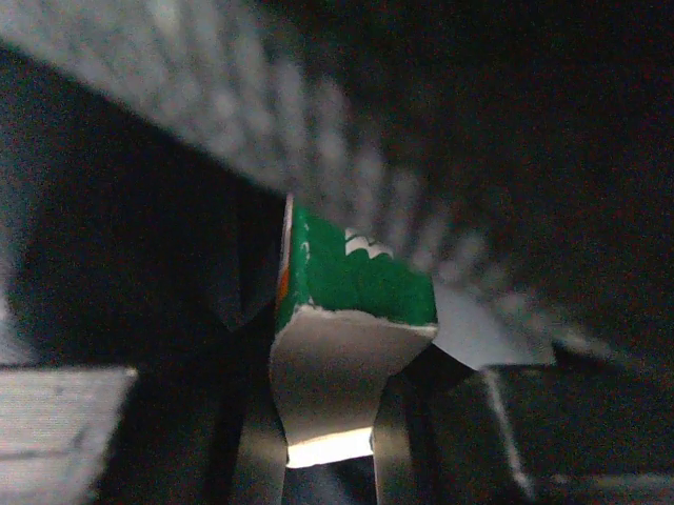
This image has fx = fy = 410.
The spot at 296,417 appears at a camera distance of 9 cm.
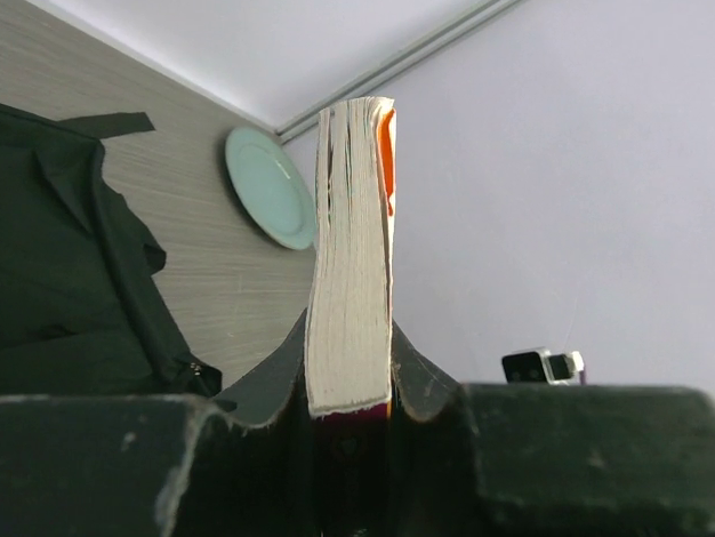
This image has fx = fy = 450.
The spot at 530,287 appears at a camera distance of 70 cm.
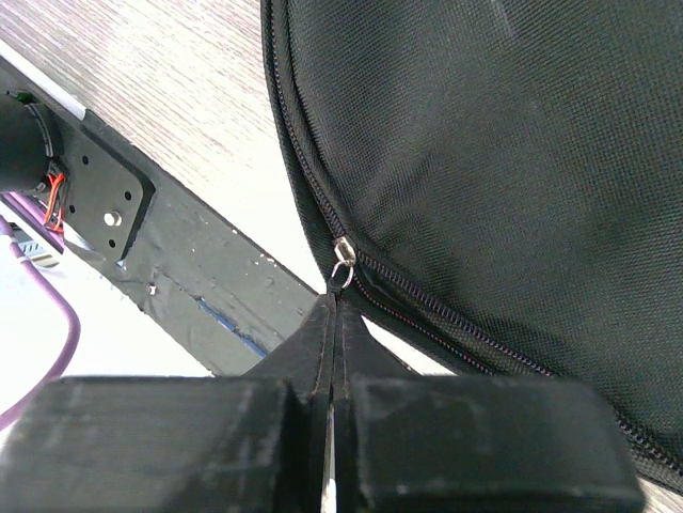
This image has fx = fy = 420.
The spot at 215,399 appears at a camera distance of 3 cm.
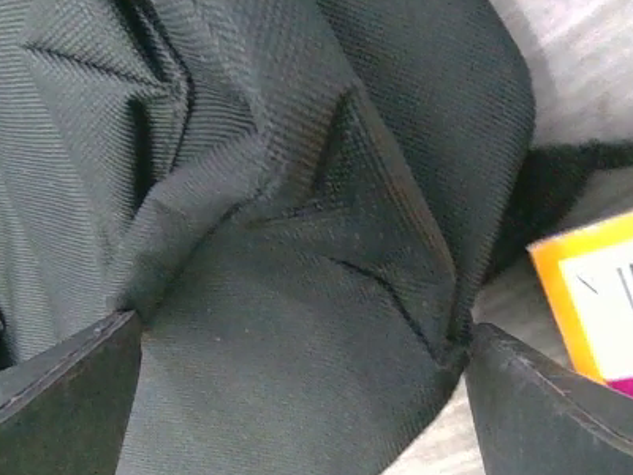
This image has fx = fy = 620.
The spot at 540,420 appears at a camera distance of 10 cm.
